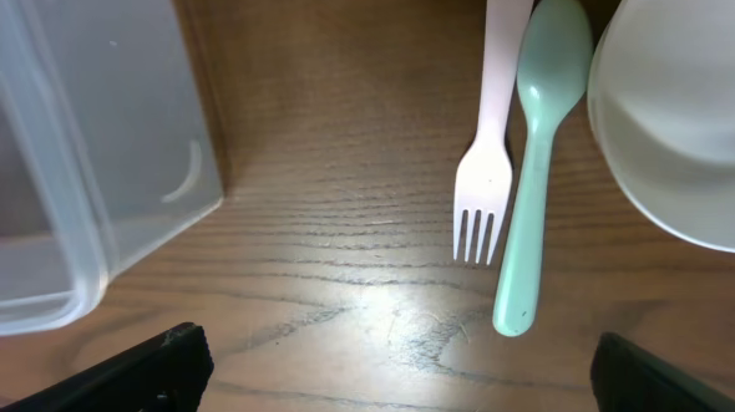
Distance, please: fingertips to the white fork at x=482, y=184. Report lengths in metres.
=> 0.112 m
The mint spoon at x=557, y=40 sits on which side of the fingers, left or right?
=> right
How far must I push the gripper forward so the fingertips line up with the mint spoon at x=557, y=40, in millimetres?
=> 115 mm
